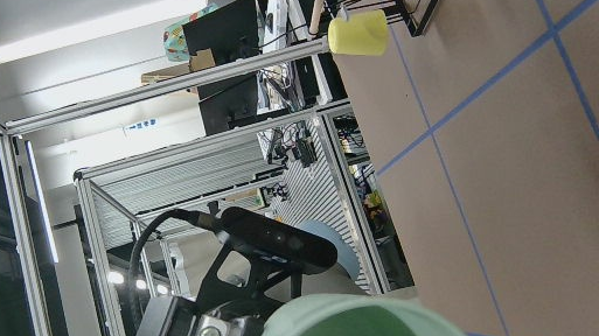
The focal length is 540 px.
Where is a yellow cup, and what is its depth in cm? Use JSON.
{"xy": [361, 35], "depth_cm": 88.4}
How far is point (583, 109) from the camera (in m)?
0.613
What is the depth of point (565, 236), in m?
0.713
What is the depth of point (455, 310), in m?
1.148
